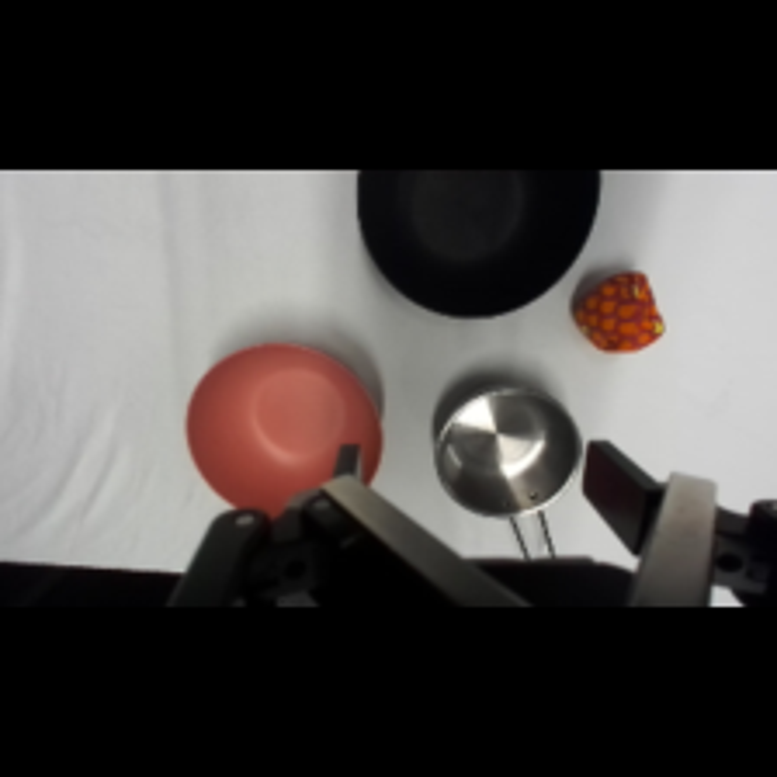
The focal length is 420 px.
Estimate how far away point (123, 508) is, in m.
0.463
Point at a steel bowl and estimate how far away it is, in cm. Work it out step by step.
Location: (508, 452)
Edges: (461, 501), (556, 405)
Span in the image = sqrt((556 - 461)**2 + (501 - 405)**2) = 135 px
Real span ~ 12.8 cm
Distance from the camera = focal length * real span / span in the image = 420 * 12.8 / 135 = 39.8 cm
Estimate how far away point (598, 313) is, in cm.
34.3
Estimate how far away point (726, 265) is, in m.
0.370
